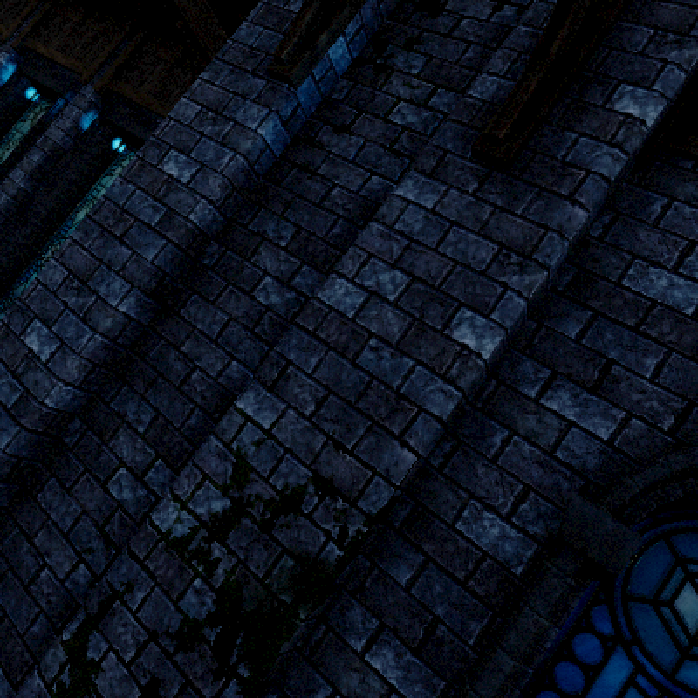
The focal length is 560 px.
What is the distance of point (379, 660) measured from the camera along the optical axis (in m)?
2.69

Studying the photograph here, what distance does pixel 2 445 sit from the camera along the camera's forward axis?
338cm

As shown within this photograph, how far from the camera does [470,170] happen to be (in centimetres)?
310

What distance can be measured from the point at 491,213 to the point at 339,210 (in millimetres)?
1047

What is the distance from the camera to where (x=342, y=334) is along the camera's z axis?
2.99 m

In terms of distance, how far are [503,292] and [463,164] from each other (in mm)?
814

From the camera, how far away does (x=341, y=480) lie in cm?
273

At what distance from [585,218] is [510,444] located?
1.19 m

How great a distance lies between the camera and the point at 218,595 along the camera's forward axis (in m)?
2.71

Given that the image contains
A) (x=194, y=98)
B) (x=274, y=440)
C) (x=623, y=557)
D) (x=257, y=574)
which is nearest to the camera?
(x=623, y=557)

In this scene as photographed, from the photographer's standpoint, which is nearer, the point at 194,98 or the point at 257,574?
the point at 257,574

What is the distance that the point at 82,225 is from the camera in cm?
382

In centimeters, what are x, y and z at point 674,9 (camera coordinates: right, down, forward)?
(175, -184, 307)

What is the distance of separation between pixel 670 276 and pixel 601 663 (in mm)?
1945

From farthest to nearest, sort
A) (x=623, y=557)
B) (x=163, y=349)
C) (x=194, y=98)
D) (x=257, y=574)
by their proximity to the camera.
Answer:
1. (x=194, y=98)
2. (x=163, y=349)
3. (x=257, y=574)
4. (x=623, y=557)

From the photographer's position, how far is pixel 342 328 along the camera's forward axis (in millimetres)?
2995

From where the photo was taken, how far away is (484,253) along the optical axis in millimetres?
2913

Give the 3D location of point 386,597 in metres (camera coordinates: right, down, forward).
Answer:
(0.18, 1.21, 2.77)

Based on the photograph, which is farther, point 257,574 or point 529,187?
point 529,187

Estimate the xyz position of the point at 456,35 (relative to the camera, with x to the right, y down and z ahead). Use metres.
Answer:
(0.73, -2.15, 3.81)

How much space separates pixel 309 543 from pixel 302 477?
12.3 inches

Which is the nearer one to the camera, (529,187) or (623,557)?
(623,557)

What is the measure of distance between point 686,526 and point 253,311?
264cm
